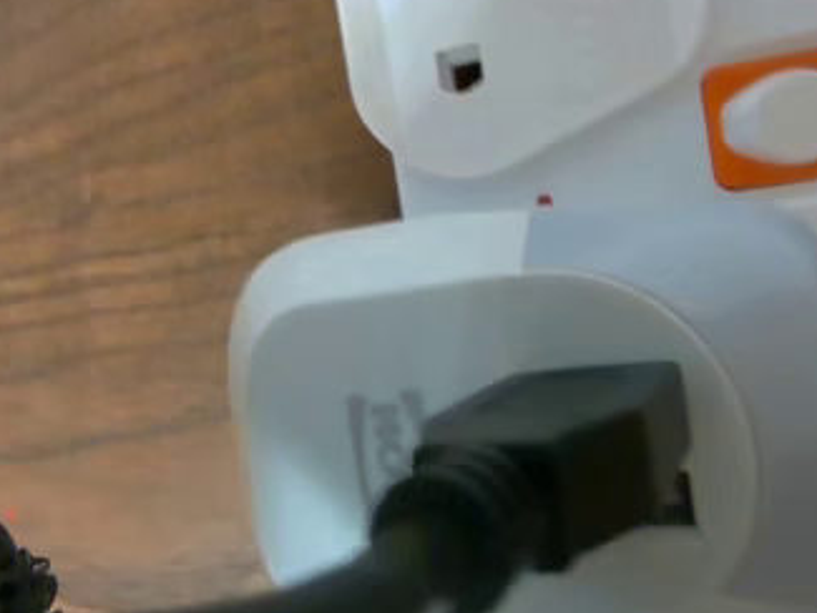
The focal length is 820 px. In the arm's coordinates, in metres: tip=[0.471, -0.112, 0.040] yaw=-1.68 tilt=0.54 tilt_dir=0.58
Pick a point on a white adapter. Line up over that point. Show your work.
White adapter: at (408, 310)
Spot straight below the gripper: (506, 466)
Offset right in the image ~ 0.005 m (measured in the arm's xy plane; from this camera angle, the point appears left of the landing spot)
Offset up in the image ~ 0.031 m
Image right, in the arm's axes = (cos(yaw), sin(yaw)) = (cos(-1.68), sin(-1.68)) = (-0.109, -0.994)
Image up, in the arm's axes = (-sin(yaw), cos(yaw)) = (0.994, -0.109)
Move = offset right * image right + offset up * image up = 0.005 * (-0.109, -0.994) + 0.031 * (0.994, -0.109) = (0.030, -0.008) m
New position = tip + move = (0.471, -0.112) + (0.030, -0.008) = (0.501, -0.120) m
Distance to move = sqrt(0.030**2 + (-0.008)**2) = 0.031 m
Lined up to begin with (within 0.02 m)? 0.031 >= 0.02, so no
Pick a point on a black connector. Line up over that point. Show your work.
Black connector: at (549, 458)
Spot straight below the gripper: (506, 466)
Offset right in the image ~ 0.024 m
Offset up in the image ~ 0.025 m
Image right, in the arm's axes = (cos(yaw), sin(yaw)) = (cos(-1.68), sin(-1.68)) = (-0.109, -0.994)
Image up, in the arm's axes = (-sin(yaw), cos(yaw)) = (0.994, -0.109)
Move = offset right * image right + offset up * image up = 0.024 * (-0.109, -0.994) + 0.025 * (0.994, -0.109) = (0.022, -0.027) m
New position = tip + move = (0.471, -0.112) + (0.022, -0.027) = (0.493, -0.139) m
Distance to move = sqrt(0.022**2 + (-0.027)**2) = 0.035 m
Lined up to begin with (within 0.02 m)? 0.035 >= 0.02, so no
